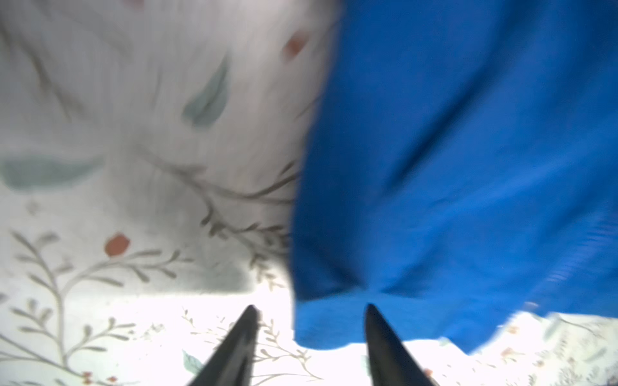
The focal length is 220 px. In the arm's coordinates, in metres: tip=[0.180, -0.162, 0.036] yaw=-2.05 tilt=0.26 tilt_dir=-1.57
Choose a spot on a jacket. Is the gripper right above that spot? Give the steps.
Jacket: pixel (467, 167)
Spot straight below the gripper: (301, 287)
Offset right in the picture ≈ 0.067 m
Offset up in the picture ≈ 0.058 m
Picture right, in the arm's axes = (cos(yaw), sin(yaw)) = (cos(-2.05), sin(-2.05)) = (-0.461, -0.887)
Picture up, in the arm's axes = (-sin(yaw), cos(yaw)) = (0.887, -0.461)
Move = offset right × picture right + offset up × picture up = 0.067 × (-0.461, -0.887) + 0.058 × (0.887, -0.461) = (0.021, -0.086) m
New position = tip + move = (0.180, -0.162) + (0.021, -0.086) = (0.201, -0.248) m
Distance to move = √(0.021² + (-0.086)²) = 0.089 m
Lined up (within 0.02 m)? 0.089 ≥ 0.02, so no
